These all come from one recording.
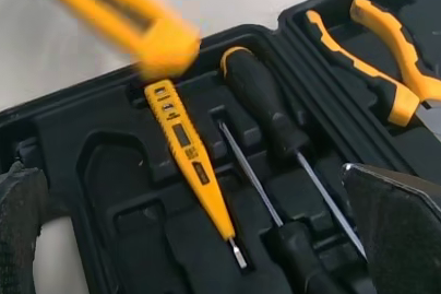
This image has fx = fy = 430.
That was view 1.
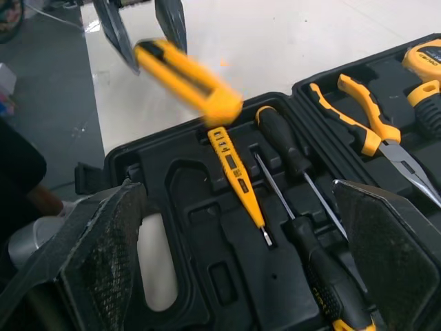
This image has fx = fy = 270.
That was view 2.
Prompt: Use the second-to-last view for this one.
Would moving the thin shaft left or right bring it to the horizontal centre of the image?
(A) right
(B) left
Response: (B) left

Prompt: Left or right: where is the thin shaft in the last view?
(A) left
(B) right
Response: (B) right

